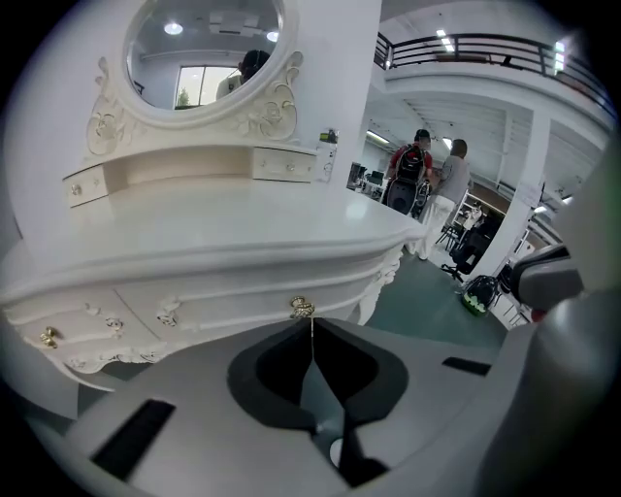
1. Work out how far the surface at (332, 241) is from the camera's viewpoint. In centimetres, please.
13.8cm
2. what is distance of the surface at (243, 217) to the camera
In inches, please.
5.9in
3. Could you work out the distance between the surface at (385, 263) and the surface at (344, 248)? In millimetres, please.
201mm
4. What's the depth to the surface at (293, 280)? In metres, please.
0.150m
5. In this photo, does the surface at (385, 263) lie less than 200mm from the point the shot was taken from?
No
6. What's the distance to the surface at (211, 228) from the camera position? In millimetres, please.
120mm
